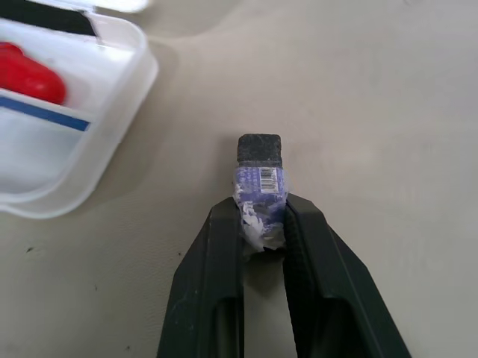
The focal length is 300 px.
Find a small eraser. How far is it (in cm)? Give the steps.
Pixel: (259, 180)
Opposite edges: (234, 193), (287, 193)
Apparent size = 287 − 234 = 53 px
Actual size ≈ 1.6 cm
Distance from the camera = focal length × actual size / apparent size = 300 × 1.6 / 53 = 9.1 cm
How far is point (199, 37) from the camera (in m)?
0.15
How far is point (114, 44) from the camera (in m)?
0.14
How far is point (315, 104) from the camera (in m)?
0.13
